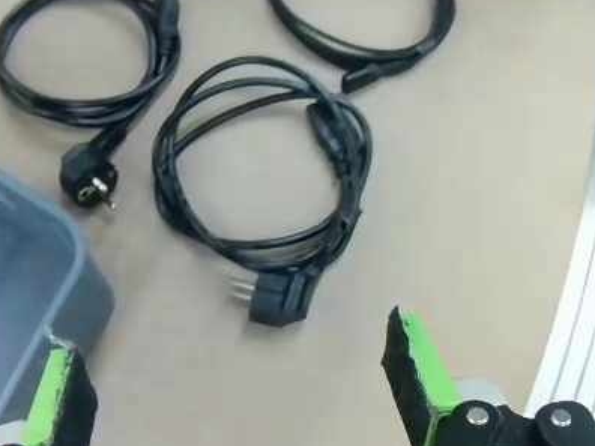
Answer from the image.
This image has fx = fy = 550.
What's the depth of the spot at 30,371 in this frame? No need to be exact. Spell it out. twenty-three centimetres
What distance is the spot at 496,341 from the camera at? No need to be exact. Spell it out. thirty-eight centimetres
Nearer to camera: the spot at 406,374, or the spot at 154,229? the spot at 406,374
